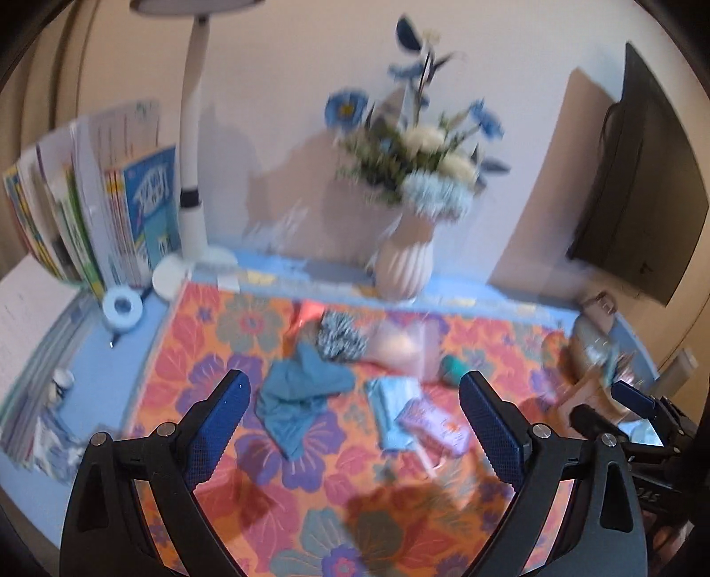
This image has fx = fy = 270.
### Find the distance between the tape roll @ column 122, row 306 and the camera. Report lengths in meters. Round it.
~0.29 m

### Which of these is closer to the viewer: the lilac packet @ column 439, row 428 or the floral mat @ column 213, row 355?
the lilac packet

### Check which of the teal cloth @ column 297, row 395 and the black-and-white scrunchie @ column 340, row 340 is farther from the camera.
the black-and-white scrunchie

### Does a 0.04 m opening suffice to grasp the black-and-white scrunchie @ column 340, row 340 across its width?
no

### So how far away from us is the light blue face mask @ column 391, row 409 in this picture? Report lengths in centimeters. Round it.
~28 cm

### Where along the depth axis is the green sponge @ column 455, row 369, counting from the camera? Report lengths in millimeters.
~305 mm

